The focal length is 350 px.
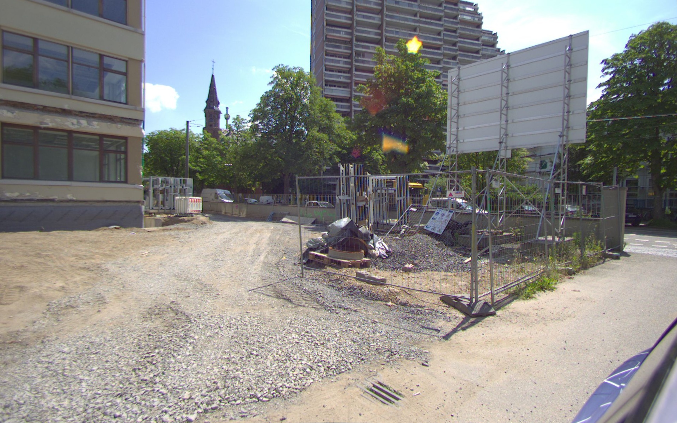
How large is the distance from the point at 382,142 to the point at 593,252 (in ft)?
43.1

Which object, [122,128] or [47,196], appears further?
[122,128]

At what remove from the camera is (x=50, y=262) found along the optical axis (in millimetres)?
7931

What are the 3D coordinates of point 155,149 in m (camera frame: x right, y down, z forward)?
(-27.01, -8.39, 52.89)

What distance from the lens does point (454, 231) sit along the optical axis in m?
12.3

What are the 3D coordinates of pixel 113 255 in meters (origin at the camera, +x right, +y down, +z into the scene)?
(-5.75, 1.22, 9.13)

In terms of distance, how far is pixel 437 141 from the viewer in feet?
63.0

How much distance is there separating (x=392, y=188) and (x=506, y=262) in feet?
22.8

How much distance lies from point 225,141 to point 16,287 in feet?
115

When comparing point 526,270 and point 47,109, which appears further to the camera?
point 47,109

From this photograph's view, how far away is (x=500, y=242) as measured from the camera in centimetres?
1193

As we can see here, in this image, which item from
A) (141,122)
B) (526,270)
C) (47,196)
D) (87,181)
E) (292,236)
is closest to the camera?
(526,270)

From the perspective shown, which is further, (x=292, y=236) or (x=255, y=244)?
(x=292, y=236)

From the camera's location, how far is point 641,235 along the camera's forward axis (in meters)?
17.1

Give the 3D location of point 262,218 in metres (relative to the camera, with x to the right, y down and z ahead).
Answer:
(-5.46, 0.82, 26.96)

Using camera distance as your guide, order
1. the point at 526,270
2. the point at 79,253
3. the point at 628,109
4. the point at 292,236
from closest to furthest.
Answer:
the point at 526,270 → the point at 79,253 → the point at 292,236 → the point at 628,109

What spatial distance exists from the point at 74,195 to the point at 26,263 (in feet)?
40.1

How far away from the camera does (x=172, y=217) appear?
21352 millimetres

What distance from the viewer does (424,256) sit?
854 centimetres

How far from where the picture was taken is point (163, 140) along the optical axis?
51994mm

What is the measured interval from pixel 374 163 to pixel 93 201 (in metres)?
32.9

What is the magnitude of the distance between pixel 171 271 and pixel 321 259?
318 cm

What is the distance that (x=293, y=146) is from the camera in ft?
99.5
